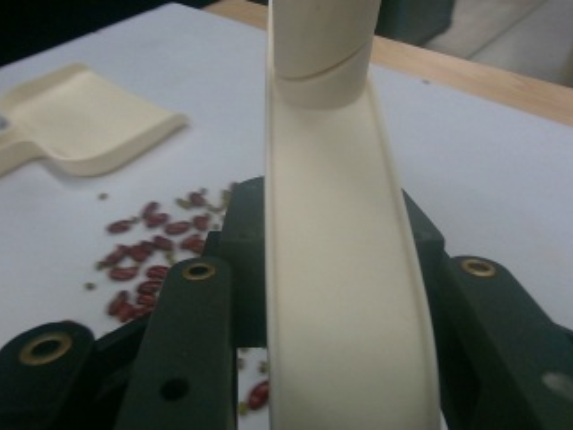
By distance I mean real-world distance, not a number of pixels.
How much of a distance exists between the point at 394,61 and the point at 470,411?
42.6 cm

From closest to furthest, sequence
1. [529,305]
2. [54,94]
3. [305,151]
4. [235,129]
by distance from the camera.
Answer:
[529,305], [305,151], [235,129], [54,94]

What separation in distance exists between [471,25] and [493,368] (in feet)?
8.052

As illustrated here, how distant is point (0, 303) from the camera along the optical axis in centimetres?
22.2

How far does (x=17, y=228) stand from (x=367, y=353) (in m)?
0.281

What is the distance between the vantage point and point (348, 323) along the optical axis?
66mm

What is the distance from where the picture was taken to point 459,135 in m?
0.299

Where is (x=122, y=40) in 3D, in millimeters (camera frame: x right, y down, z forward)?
(-201, -214, 474)

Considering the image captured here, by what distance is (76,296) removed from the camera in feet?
0.727

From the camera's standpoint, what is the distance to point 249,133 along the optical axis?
12.60 inches

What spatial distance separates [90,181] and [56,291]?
98 mm

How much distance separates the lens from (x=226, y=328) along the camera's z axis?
6.0 centimetres

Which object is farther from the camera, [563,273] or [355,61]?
[563,273]

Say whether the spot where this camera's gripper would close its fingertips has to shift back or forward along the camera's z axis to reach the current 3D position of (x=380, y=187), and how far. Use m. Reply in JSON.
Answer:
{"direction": "back", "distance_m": 0.029}

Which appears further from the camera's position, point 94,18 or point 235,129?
point 94,18

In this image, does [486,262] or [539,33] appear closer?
[486,262]

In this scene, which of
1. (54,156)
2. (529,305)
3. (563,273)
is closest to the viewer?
(529,305)

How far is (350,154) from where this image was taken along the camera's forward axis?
0.290ft

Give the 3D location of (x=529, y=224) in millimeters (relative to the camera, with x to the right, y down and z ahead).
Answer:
(147, 6, 234)

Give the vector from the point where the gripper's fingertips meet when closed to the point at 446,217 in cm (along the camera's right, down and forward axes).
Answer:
(9.1, -0.5, 13.0)

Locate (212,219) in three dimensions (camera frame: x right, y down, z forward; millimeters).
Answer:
(-48, 3, 255)

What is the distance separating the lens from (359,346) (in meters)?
0.064

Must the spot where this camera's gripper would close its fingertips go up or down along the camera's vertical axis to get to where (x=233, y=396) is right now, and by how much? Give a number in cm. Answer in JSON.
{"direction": "down", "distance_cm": 1.8}

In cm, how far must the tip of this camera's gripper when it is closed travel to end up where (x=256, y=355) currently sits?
10.1

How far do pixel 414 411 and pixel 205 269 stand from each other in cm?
4.4

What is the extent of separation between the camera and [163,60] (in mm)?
427

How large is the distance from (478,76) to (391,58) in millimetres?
94
